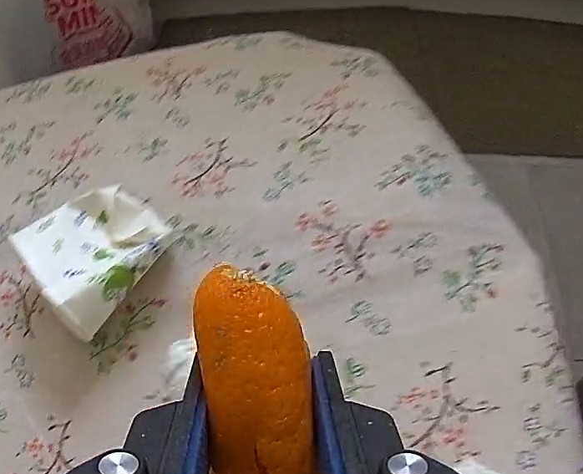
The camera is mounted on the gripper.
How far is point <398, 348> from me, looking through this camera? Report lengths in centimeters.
26.3 centimeters

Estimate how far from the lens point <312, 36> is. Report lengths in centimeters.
88.7 centimeters

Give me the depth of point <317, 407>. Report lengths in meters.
0.098 meters

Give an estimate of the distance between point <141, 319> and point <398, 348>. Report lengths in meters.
0.143 meters

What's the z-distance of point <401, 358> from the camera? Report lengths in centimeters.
25.9 centimeters

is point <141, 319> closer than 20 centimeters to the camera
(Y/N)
N

